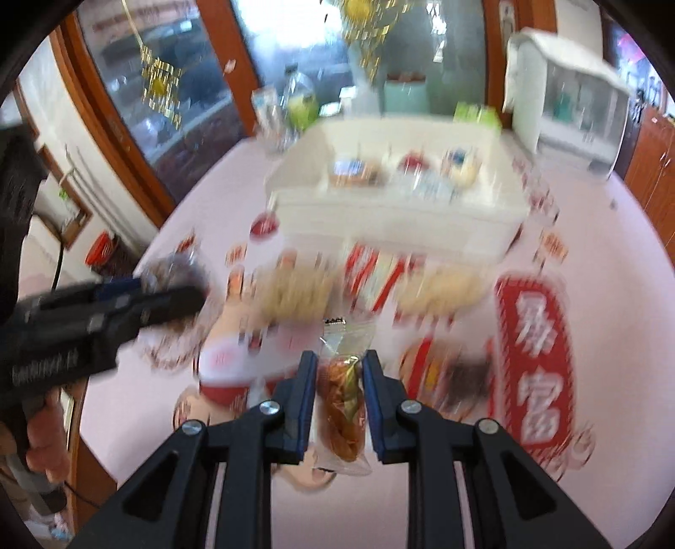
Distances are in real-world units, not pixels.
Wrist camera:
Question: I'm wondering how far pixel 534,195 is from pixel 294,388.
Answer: Measured point to point, pixel 294,388 and pixel 534,195 are 18.5 inches apart.

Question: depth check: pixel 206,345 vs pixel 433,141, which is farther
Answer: Depth comparison of pixel 206,345 and pixel 433,141: the farther is pixel 433,141.

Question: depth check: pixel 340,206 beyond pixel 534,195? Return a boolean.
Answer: false

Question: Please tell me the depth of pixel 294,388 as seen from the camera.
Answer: Seen from the camera, pixel 294,388 lies at a depth of 3.6 inches.

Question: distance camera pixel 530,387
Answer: Seen from the camera, pixel 530,387 lies at a depth of 7.5 inches.

